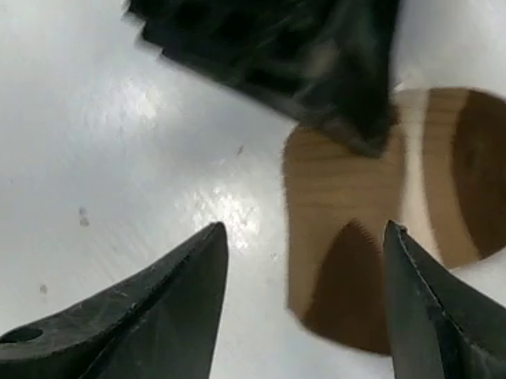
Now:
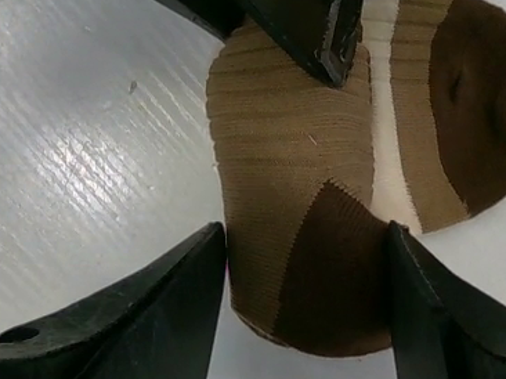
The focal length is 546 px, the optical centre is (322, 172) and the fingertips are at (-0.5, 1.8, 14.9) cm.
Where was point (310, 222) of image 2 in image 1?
[340, 247]
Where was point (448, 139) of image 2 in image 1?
[465, 197]
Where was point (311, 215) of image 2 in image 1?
[340, 241]
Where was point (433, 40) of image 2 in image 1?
[455, 123]
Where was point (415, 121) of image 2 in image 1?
[438, 182]
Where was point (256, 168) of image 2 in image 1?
[311, 209]
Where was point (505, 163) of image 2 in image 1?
out of view
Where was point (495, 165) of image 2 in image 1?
[503, 219]
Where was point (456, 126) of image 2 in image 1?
[472, 187]
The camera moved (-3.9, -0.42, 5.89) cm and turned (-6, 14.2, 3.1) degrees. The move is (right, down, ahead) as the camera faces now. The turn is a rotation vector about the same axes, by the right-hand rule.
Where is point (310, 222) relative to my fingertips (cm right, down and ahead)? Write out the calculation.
Same point in image 1: (340, 247)
Lens distortion: small
With the camera's turn undone = (340, 247) rotated by (6, -14.2, -3.1) degrees = (206, 193)
Parallax in x = 206 - 310 = -104 px
Pixels from centre = 206 - 322 = -116 px
Depth = (focal length * move right - pixels from centre * move ahead) / parallax = (546 * (-3.9) - (-116) * 5.89) / (-104) = (-2129.4 - (-683.24)) / (-104) = -1446.16 / (-104) = 13.9 cm
Right of the camera = (x - centre x) * depth / focal length = (310 - 322) * 13.9 / 546 = -0.3 cm
Down from the camera = (y - centre y) * depth / focal length = (222 - 172) * 13.9 / 546 = 1.3 cm
From the fingertips = (right, down, depth) - fingertips = (-0.3, 1.3, 13.9) - (-0.5, 1.8, 14.9) = (0.2, -0.5, -1.0) cm
Would the fingertips close on that exact spot? maybe
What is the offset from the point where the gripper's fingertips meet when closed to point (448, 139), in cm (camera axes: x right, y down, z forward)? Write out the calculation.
Same point in image 1: (465, 197)
Lens distortion: small
With the camera's turn undone = (465, 197) rotated by (6, -14.2, -3.1) degrees = (326, 136)
Parallax in x = 326 - 448 = -122 px
Pixels from centre = 326 - 322 = 4 px
Depth = (focal length * move right - pixels from centre * move ahead) / parallax = (546 * (-3.9) - 4 * 5.89) / (-122) = (-2129.4 - 23.56) / (-122) = -2152.96 / (-122) = 17.6 cm
Right of the camera = (x - centre x) * depth / focal length = (448 - 322) * 17.6 / 546 = 4.1 cm
Down from the camera = (y - centre y) * depth / focal length = (139 - 172) * 17.6 / 546 = -1.1 cm
From the fingertips = (right, down, depth) - fingertips = (4.1, -1.1, 17.6) - (-0.5, 1.8, 14.9) = (4.6, -2.9, 2.7) cm
Would the fingertips close on that exact spot? no
